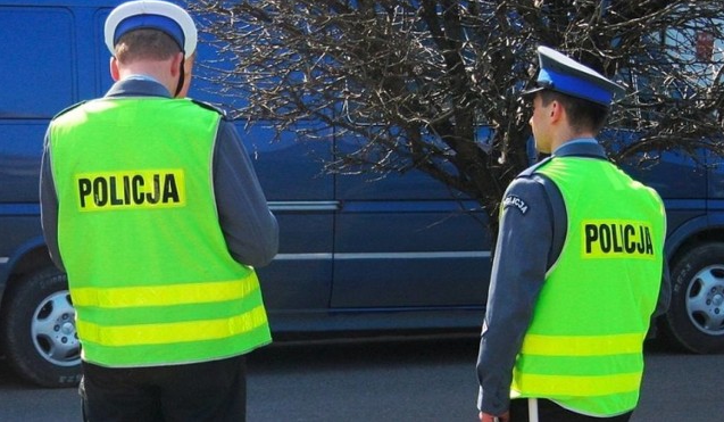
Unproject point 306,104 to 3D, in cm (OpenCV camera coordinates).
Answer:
(-21, -41, 748)

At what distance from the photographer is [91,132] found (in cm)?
492

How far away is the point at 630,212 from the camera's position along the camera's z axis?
515 cm

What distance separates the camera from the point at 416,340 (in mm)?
16353

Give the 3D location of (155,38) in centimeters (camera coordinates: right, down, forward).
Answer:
(-53, -44, 503)

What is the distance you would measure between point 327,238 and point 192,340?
863 centimetres

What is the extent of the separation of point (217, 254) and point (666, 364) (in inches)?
388

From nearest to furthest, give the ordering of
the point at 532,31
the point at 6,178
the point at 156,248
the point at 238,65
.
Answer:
the point at 156,248
the point at 532,31
the point at 238,65
the point at 6,178

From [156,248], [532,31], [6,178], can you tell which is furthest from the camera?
[6,178]

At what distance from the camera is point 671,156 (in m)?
14.0

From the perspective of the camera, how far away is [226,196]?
4.87 metres

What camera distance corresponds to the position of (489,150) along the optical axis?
749cm

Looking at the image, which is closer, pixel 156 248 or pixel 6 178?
pixel 156 248

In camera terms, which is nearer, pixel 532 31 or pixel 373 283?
pixel 532 31

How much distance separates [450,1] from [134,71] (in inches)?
83.6

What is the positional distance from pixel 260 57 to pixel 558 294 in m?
2.77

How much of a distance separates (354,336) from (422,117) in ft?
26.3

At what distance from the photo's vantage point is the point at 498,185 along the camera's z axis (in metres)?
7.60

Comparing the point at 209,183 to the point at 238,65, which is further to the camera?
the point at 238,65

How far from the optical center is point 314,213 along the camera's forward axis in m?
13.4

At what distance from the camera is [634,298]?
5.15 metres

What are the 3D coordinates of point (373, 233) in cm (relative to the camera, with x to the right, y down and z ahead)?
(8, 16, 1363)

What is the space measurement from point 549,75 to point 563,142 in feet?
0.63
